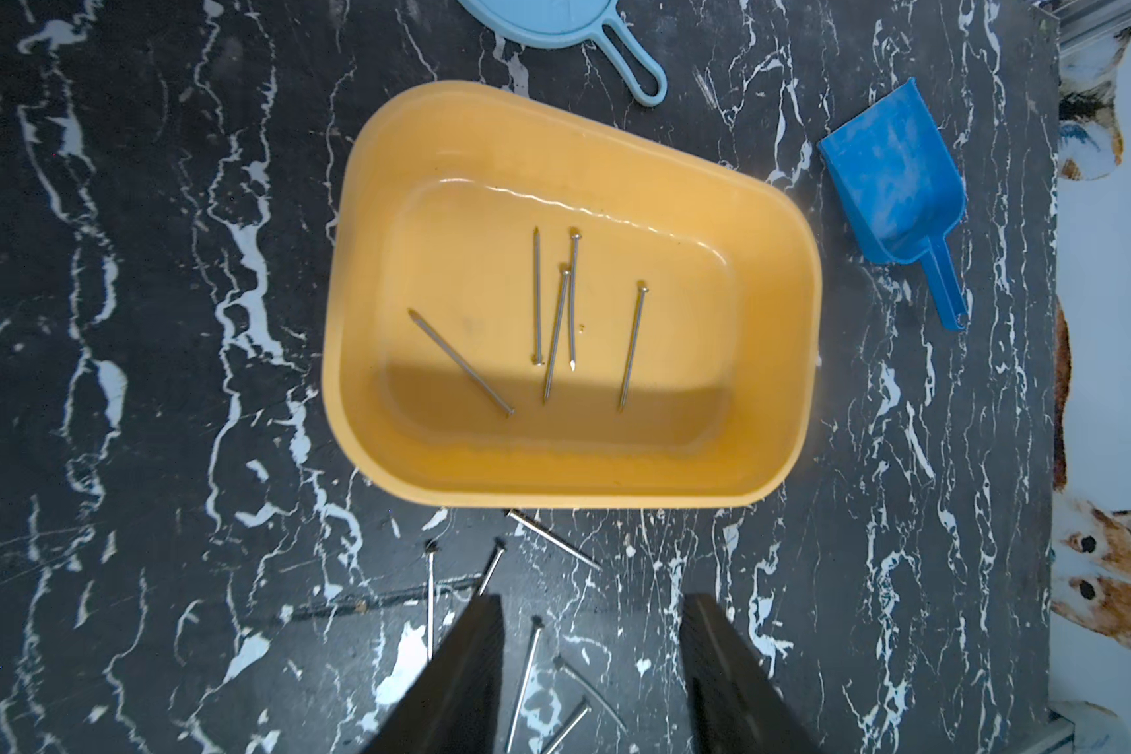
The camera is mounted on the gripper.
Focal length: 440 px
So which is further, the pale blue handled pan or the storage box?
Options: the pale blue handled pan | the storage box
the pale blue handled pan

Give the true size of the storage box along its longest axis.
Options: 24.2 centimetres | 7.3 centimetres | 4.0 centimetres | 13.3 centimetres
24.2 centimetres

